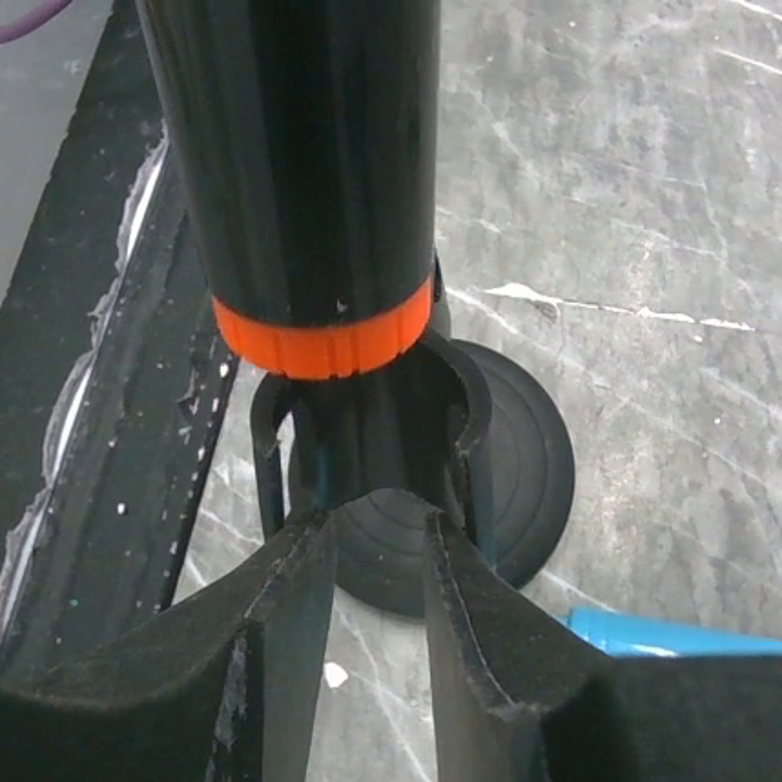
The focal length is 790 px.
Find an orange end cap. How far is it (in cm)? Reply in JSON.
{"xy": [336, 350], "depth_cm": 10.7}
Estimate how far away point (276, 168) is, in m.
0.089
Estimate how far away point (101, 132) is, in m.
0.391
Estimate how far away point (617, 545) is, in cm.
31.2
